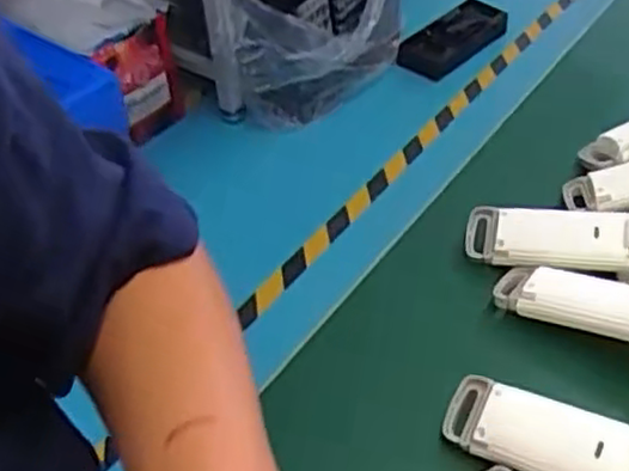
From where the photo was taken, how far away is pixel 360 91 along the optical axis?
1.831m

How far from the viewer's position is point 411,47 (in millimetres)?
1876

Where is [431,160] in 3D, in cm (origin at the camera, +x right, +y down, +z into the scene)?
(25.2, -16.1, 170.4)

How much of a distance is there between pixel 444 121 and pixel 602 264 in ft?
4.434

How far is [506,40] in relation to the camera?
1.965 meters

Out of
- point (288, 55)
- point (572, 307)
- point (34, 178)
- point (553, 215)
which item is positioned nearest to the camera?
point (34, 178)

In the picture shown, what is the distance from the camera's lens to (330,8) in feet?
5.442

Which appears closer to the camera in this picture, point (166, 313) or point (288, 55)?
point (166, 313)

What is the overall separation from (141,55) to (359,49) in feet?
1.482

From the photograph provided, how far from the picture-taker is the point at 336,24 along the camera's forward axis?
1.682 meters

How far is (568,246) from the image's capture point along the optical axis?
19.77 inches

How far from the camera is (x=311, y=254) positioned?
4.983 ft

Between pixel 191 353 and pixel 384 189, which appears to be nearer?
pixel 191 353

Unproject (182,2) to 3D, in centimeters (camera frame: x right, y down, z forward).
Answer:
(-25.9, -46.3, 160.9)

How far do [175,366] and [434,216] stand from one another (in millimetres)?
272

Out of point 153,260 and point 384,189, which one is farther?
point 384,189

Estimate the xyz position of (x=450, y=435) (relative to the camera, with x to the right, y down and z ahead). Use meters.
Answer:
(0.074, 0.108, 0.437)

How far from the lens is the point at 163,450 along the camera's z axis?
327 millimetres

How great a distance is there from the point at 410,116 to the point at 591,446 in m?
1.559

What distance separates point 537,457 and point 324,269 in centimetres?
112.3

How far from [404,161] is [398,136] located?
0.560ft

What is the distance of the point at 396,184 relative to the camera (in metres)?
1.670

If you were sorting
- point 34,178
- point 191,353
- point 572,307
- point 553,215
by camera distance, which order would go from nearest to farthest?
point 34,178, point 191,353, point 572,307, point 553,215
